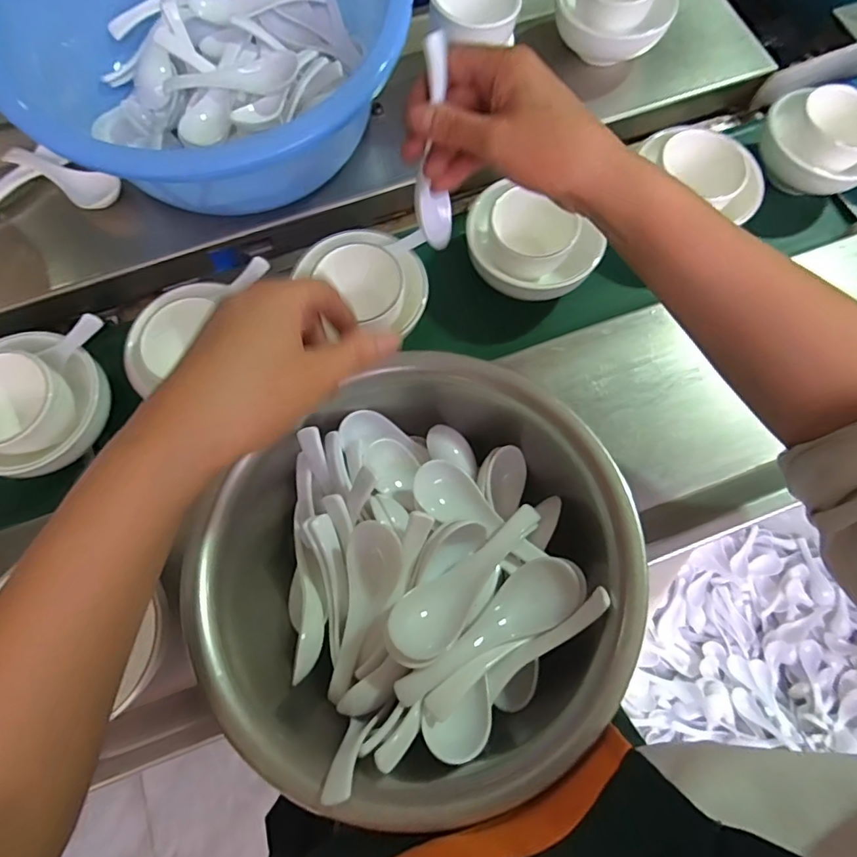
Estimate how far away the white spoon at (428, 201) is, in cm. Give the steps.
Edges: (433, 31), (433, 248)
Real span parallel to the image plane ~ 13.5 cm
Span in pixels = 248 - 31 = 217 px
Focal length ~ 510 px
Depth = focal length * real span / span in pixels = 510 * 13.5 / 217 = 31.7 cm
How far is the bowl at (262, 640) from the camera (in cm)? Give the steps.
Edges: (413, 351), (413, 832)
Real span parallel to the image plane ~ 29.2 cm
Span in pixels = 832 - 351 = 481 px
Depth = focal length * real span / span in pixels = 510 * 29.2 / 481 = 31.0 cm
